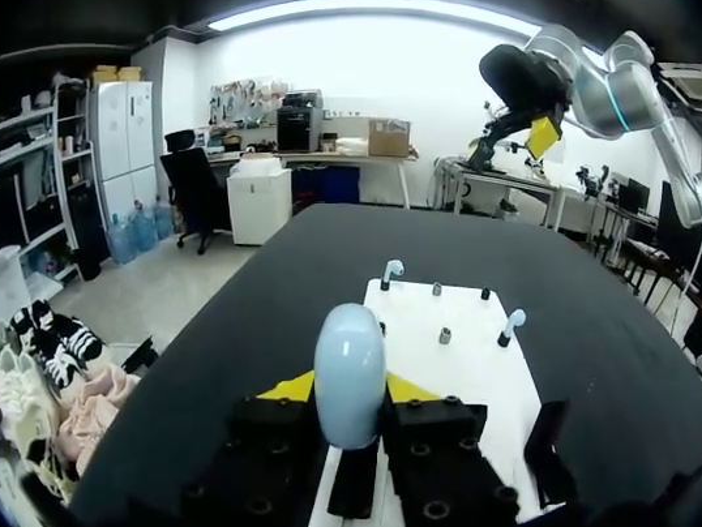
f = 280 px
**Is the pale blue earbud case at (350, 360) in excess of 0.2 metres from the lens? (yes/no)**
no

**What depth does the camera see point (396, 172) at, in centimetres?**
289.3 centimetres

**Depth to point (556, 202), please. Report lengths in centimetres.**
220.1 centimetres

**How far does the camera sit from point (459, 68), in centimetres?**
224.8 centimetres

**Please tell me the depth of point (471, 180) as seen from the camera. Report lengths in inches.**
104.9 inches

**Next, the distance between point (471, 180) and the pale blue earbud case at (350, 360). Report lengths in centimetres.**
303.5 centimetres

